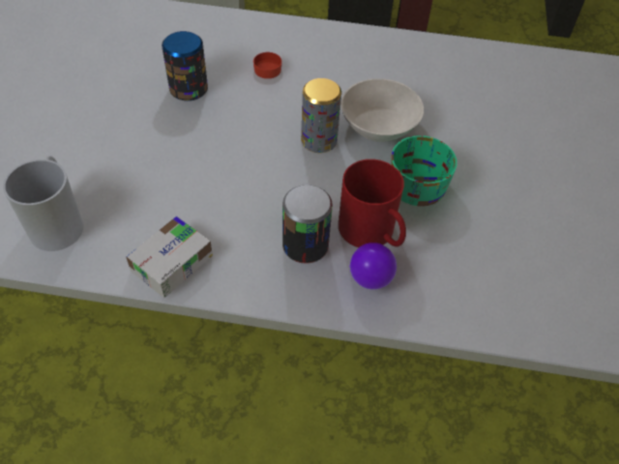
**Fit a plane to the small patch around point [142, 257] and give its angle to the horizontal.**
0 degrees

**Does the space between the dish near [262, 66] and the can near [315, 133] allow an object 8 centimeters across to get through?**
yes

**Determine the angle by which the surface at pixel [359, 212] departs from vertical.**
0 degrees

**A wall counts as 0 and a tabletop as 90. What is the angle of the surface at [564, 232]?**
90 degrees

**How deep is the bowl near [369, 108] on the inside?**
4 centimeters

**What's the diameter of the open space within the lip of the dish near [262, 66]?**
5 centimeters

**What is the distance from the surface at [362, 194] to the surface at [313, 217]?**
16 centimeters

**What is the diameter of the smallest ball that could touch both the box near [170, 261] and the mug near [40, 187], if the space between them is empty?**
11 centimeters

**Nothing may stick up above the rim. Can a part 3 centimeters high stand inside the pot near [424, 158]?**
yes

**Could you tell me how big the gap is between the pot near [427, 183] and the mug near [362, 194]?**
3 centimeters

